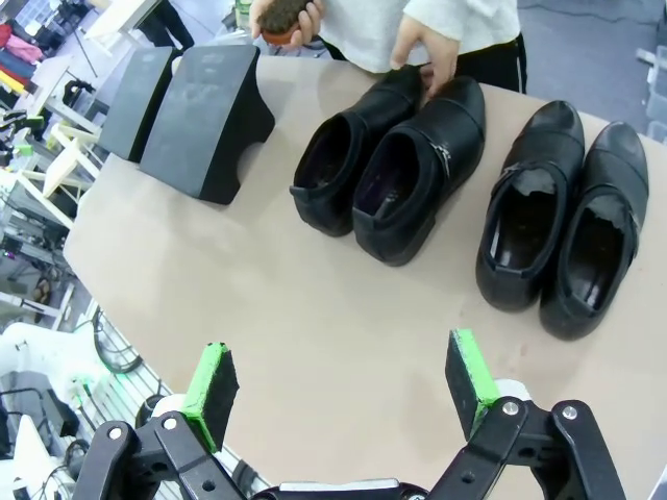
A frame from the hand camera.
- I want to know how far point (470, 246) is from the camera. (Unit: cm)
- Somewhere near 40.4 centimeters.
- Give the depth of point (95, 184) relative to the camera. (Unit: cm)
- 81.0 centimeters from the camera.
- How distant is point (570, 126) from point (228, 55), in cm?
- Just about 50.4 centimeters.
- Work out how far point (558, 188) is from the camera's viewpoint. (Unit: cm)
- It's about 29.1 centimeters away.
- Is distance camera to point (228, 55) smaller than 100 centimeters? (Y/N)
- Y
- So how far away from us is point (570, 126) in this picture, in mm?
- Maybe 359 millimeters.
